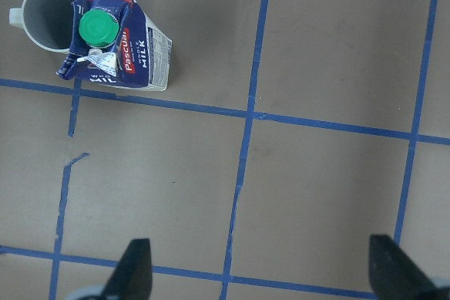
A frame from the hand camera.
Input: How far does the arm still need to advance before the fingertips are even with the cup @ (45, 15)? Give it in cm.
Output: 30
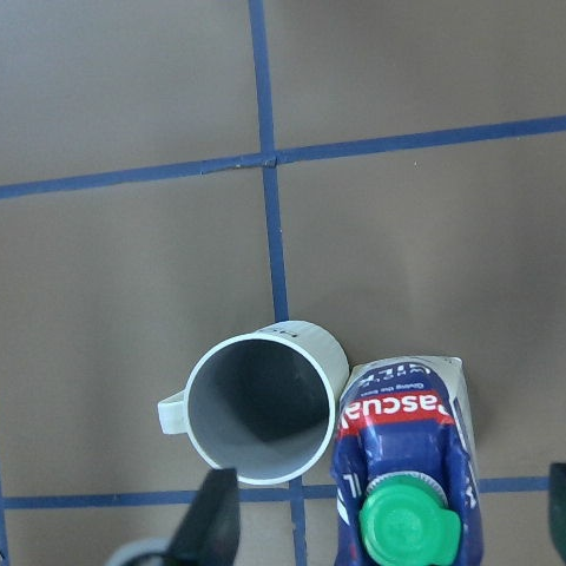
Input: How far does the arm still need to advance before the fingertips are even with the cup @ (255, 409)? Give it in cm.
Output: 22
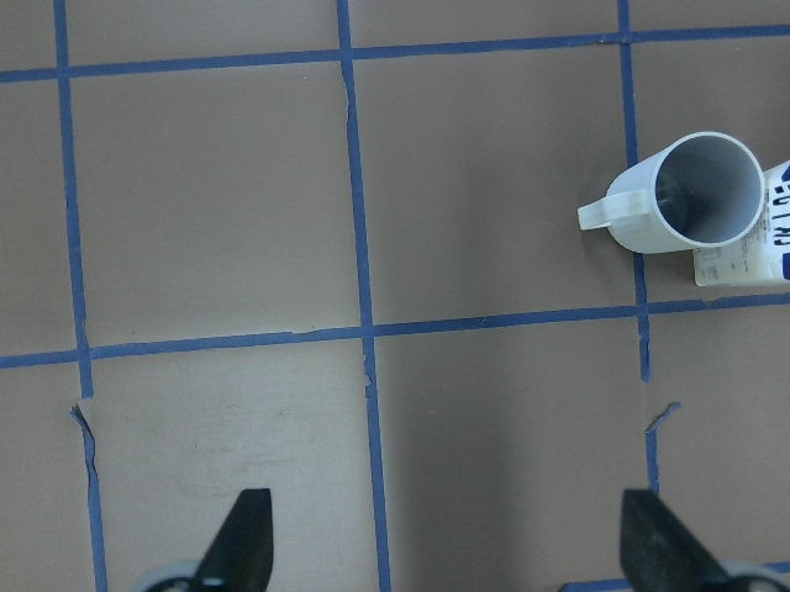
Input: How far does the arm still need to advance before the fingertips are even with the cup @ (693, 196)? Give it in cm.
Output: 33
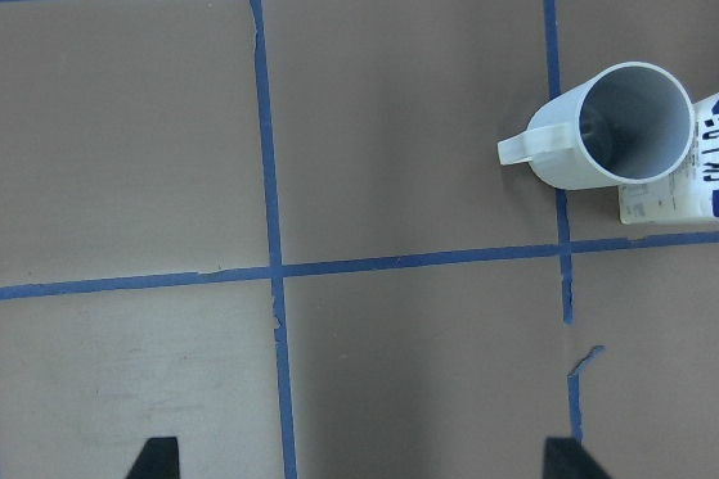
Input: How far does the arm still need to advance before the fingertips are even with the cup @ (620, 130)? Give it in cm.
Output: 32
